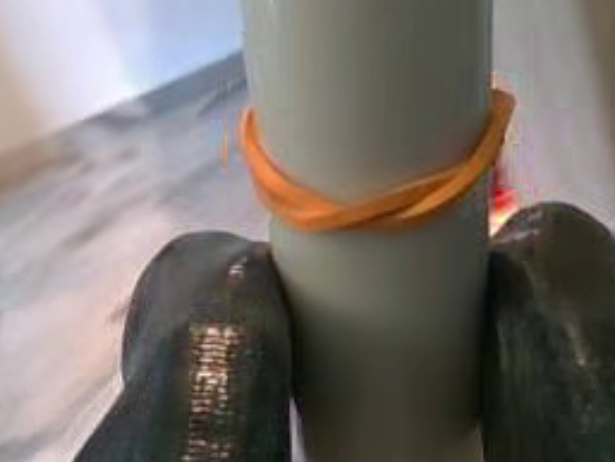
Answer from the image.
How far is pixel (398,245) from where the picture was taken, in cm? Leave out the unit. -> 8.0
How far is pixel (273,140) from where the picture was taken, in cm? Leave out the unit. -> 8.0
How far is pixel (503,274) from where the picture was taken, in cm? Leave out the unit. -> 8.7
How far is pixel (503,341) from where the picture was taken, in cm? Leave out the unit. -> 8.2
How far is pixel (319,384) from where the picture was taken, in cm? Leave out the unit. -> 9.1
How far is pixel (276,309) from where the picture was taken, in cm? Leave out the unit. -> 8.0
